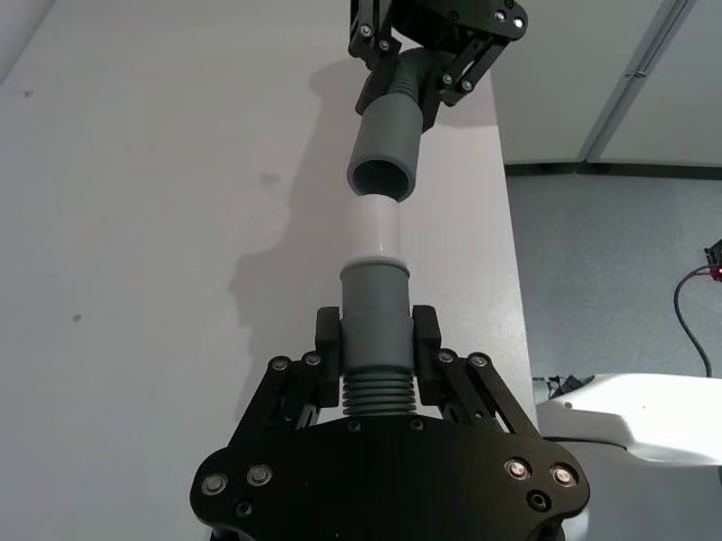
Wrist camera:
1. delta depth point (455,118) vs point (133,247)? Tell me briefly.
By about 10.2 cm.
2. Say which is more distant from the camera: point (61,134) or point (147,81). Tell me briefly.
My answer is point (147,81).
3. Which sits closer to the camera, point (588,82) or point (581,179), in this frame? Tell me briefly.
Should be point (588,82).
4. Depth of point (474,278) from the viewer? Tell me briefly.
Close to 33.3 cm.
